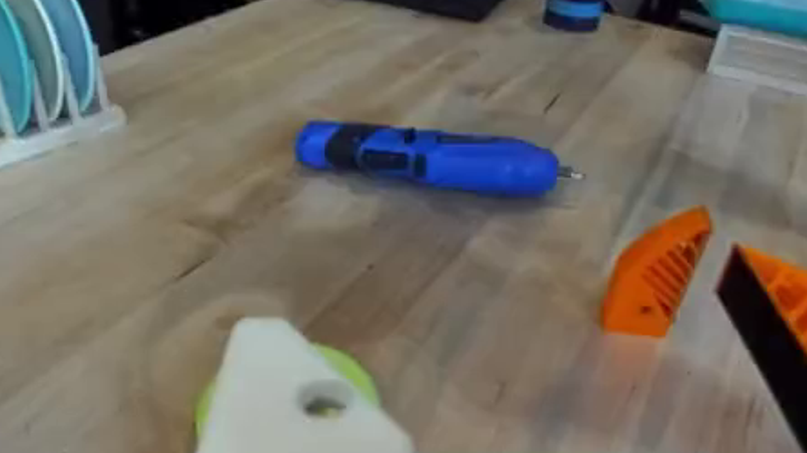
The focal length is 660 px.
How far is the blue screwdriver at (428, 158) to the plain white holder at (42, 142)? I need it in cm. approx. 30.5 centimetres
Planning a pinch grasp: is the blue screwdriver at (428, 158) narrower than the 9.4 centimetres finger gap? yes
Determine the length of the blue screwdriver at (428, 158). I need it in cm. approx. 23.4 centimetres
